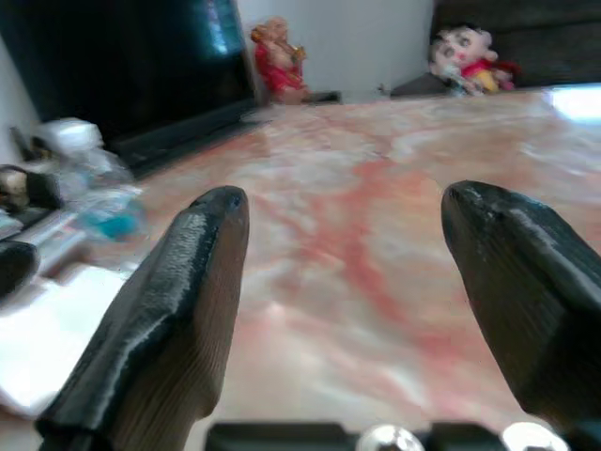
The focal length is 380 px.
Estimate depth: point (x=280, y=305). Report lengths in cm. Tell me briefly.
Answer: The z-distance from the camera to point (x=280, y=305) is 28 centimeters.
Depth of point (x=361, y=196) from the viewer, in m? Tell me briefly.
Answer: Point (x=361, y=196) appears at a camera distance of 0.43 meters.
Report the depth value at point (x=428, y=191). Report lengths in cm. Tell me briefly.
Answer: Measured from the camera, point (x=428, y=191) is 41 centimeters away.
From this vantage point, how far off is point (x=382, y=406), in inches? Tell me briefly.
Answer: The distance between the lens and point (x=382, y=406) is 8 inches.
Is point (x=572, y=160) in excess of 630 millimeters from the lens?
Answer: No.
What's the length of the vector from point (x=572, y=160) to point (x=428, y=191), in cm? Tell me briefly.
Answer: Taking depth into account, point (x=572, y=160) and point (x=428, y=191) are 17 centimeters apart.
